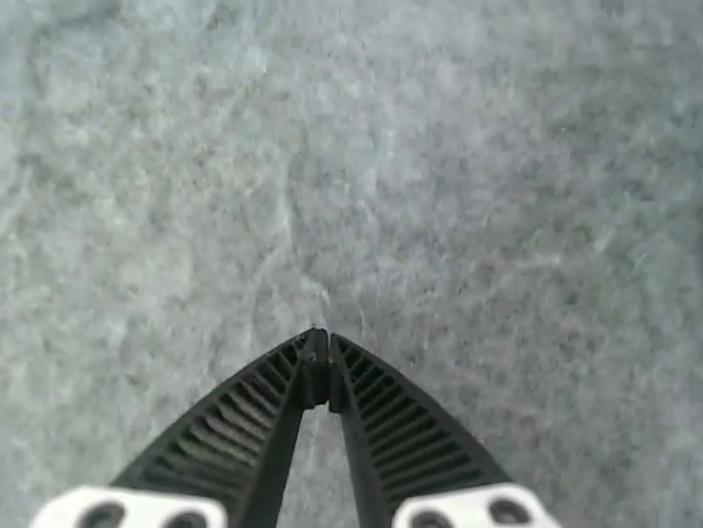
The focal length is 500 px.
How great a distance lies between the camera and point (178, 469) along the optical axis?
0.083 metres

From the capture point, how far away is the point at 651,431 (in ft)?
0.423

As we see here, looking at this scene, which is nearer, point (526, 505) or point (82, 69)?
point (526, 505)

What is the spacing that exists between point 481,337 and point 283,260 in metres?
0.057

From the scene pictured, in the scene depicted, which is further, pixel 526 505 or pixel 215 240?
pixel 215 240

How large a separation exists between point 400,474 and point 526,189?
8.5 centimetres

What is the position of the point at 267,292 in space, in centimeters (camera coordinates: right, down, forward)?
(-2.2, 0.9, 13.8)

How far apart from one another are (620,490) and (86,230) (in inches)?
6.30

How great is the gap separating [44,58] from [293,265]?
97 millimetres

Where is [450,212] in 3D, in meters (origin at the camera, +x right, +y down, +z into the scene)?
(0.028, -0.013, 0.136)

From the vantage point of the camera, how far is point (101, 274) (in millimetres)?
141

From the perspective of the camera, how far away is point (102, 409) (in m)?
0.138

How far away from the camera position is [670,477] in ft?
0.419

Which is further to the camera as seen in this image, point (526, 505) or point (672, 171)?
point (672, 171)

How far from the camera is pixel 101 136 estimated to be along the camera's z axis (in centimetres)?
14.5

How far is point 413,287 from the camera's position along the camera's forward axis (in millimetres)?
135

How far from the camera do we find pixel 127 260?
141 mm

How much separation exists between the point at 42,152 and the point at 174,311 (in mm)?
62

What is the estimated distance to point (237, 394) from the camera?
0.340 ft

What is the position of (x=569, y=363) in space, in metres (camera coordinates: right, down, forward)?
(0.058, 0.027, 0.131)

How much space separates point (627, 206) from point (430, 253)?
5.4 centimetres
